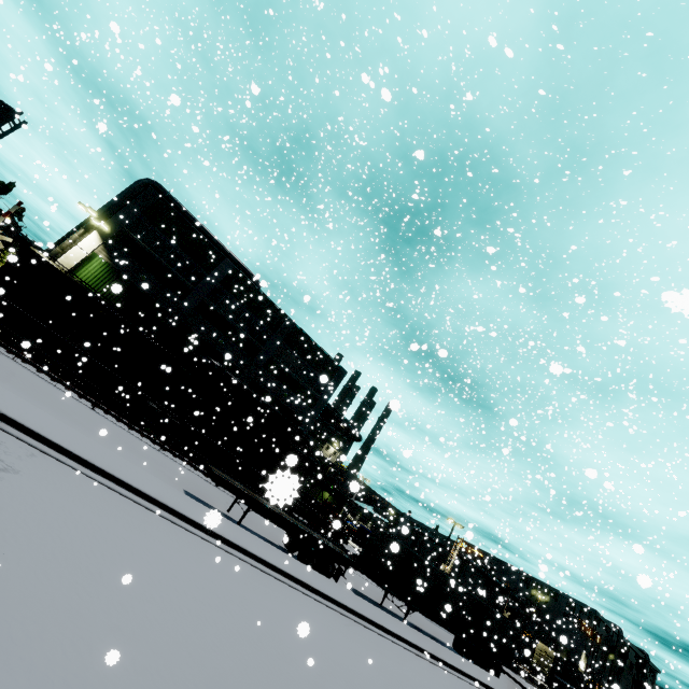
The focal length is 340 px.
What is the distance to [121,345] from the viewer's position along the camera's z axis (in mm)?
22953

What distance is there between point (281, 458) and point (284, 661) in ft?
70.2

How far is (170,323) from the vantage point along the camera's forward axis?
95.1 feet

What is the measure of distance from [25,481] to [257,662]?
6152mm

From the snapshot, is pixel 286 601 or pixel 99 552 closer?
pixel 99 552

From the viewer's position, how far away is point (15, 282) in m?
18.4

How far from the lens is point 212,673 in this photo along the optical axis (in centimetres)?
565

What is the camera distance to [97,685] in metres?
4.11

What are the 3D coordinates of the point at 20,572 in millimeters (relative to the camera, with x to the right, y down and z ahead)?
(-4651, 3274, 4953)

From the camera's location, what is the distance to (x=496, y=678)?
23266mm

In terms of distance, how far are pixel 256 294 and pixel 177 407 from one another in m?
12.4

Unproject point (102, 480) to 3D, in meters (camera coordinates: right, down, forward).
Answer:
(-7.11, 4.01, 10.14)

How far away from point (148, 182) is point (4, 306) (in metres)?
15.2

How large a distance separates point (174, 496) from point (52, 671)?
9609mm

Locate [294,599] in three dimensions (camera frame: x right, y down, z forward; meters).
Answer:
(-1.73, 8.81, 11.91)

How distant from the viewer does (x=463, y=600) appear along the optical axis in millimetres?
24016

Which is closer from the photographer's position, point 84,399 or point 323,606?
point 323,606

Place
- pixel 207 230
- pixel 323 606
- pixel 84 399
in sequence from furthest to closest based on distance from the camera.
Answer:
pixel 207 230, pixel 84 399, pixel 323 606

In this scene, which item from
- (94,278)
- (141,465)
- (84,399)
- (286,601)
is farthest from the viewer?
(94,278)

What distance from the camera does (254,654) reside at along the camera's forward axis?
7023 millimetres

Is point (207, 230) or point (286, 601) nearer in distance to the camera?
point (286, 601)

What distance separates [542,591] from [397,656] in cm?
8927

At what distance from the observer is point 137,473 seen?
1244 centimetres
